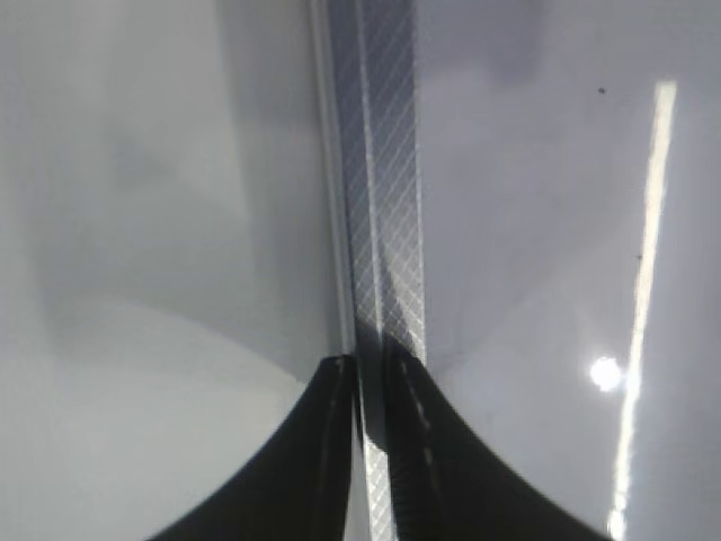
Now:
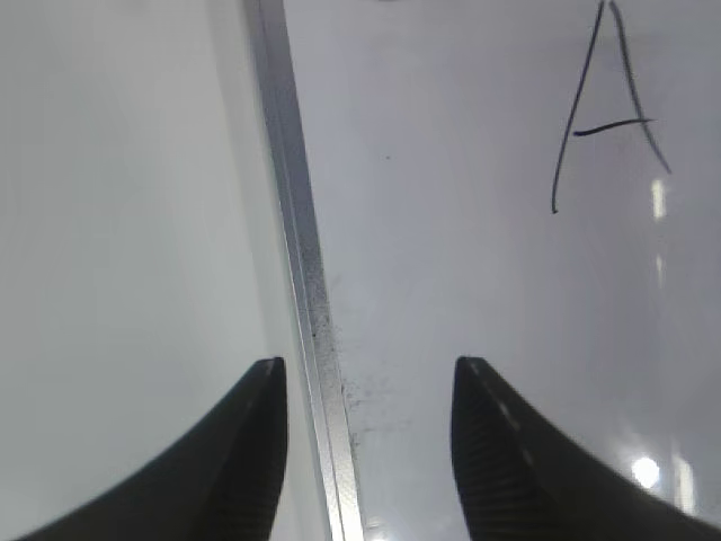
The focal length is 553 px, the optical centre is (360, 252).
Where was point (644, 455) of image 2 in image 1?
out of view
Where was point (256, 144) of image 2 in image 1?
[304, 26]
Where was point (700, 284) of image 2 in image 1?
out of view
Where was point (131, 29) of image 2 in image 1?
out of view
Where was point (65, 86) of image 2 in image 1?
out of view
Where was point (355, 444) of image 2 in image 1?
out of view
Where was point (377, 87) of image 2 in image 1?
out of view
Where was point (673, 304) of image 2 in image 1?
out of view
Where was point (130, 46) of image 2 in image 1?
out of view
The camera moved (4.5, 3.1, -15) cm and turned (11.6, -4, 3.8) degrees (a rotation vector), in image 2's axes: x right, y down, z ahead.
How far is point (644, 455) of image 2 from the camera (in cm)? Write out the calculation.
Same point in image 1: out of view, so can't triangulate
Estimated depth: about 33.3 cm
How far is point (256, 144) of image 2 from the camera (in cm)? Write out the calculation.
Same point in image 1: (304, 26)
Lens distortion: small
Corrected for the turn = (304, 26) rotated by (-11.6, 4, -3.8) degrees = (335, 152)
Parallax in x = 335 - 256 = 79 px
Pixels from centre = 335 - 360 = -25 px
Depth = (focal length * move right - pixels from centre * move ahead) / parallax = (553 * 4.5 - (-25) * (-15)) / 79 = (2488.5 - 375) / 79 = 2113.5 / 79 = 26.8 cm
